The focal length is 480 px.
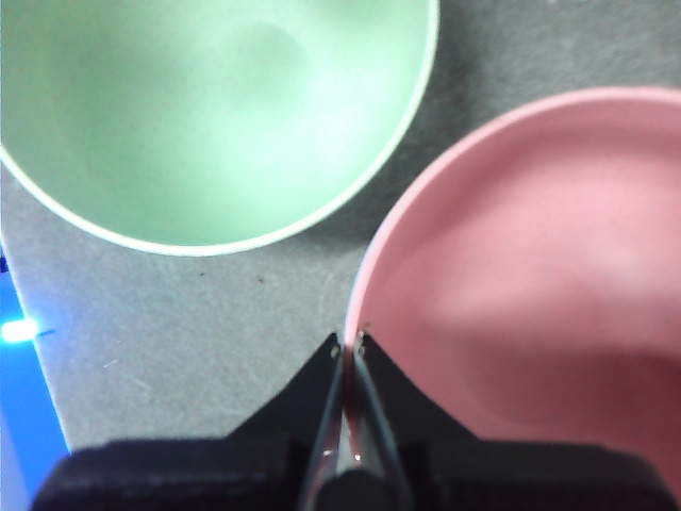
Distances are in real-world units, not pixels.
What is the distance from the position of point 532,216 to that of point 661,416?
0.259 ft

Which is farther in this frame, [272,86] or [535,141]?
[272,86]

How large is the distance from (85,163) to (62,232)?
0.232 ft

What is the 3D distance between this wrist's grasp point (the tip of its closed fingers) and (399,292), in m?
0.032

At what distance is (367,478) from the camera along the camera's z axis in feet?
0.191

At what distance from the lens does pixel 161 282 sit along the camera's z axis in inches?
8.57

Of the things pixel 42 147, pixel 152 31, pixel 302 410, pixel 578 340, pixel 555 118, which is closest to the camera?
pixel 302 410

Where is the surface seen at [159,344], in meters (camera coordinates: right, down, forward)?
(-0.086, 0.041, 0.218)

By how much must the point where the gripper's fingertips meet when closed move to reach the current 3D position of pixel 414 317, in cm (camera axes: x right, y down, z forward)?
(2.2, -0.4, 2.9)

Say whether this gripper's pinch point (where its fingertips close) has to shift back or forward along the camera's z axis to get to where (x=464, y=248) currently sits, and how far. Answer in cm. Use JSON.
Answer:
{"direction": "forward", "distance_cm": 3.4}

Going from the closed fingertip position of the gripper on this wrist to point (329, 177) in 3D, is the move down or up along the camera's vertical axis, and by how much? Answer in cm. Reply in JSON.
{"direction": "up", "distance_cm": 5.5}

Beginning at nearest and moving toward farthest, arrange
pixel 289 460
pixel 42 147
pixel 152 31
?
pixel 289 460 → pixel 42 147 → pixel 152 31

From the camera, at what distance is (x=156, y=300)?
21.8 cm

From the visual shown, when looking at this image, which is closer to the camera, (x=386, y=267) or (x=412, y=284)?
(x=386, y=267)

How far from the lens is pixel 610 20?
210 millimetres

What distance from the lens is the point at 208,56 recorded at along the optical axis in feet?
0.705

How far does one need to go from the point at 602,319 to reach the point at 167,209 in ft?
0.519

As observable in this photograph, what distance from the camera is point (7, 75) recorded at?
0.499ft

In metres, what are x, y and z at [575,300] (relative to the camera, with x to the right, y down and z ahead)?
(0.081, 0.017, 0.174)

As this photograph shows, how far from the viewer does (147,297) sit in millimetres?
218

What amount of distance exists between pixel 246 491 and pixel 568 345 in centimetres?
15.1

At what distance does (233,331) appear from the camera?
0.711 ft

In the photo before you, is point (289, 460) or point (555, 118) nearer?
point (289, 460)

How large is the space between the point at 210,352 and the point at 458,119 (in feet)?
0.499

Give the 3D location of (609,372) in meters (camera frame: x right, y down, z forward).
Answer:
(0.092, 0.042, 0.170)

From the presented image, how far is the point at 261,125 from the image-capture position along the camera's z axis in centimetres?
21.4

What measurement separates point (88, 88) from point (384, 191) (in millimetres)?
123
